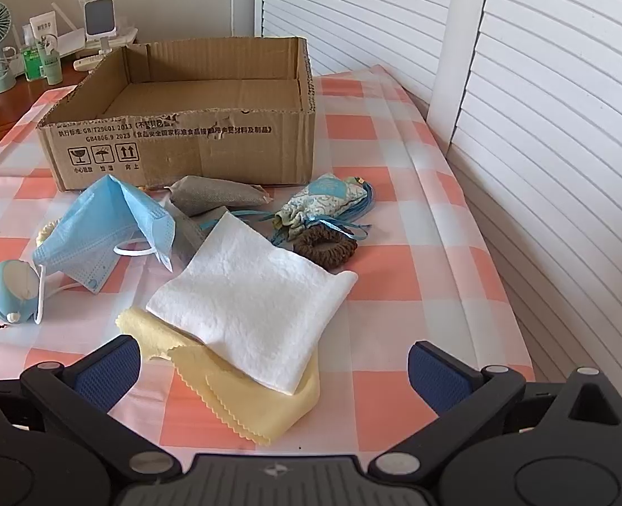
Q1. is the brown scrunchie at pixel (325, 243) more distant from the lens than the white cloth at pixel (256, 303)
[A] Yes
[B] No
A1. A

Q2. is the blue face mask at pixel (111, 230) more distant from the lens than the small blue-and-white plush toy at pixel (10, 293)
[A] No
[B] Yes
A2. B

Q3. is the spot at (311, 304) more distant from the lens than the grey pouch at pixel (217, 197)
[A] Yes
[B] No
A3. B

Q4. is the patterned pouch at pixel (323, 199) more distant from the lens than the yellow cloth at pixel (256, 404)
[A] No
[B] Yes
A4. B

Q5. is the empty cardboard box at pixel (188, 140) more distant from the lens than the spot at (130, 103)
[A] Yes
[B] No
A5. B

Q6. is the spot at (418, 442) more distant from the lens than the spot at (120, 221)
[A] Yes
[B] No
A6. B

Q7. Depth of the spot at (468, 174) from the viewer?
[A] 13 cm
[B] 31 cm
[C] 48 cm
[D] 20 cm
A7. C

